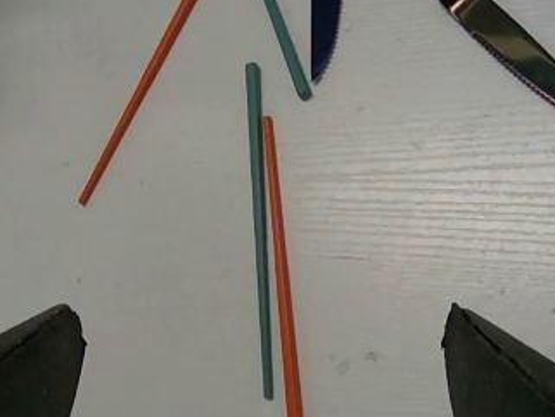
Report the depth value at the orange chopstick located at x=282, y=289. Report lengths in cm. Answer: Approximately 35.6 cm
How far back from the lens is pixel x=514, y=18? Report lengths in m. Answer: Approximately 0.339 m
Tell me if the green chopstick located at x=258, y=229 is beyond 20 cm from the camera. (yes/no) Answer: Yes
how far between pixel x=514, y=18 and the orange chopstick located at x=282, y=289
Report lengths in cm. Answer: Approximately 18.0 cm
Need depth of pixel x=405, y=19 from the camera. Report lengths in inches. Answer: Approximately 14.3 in
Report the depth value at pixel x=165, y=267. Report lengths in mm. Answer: Approximately 392 mm
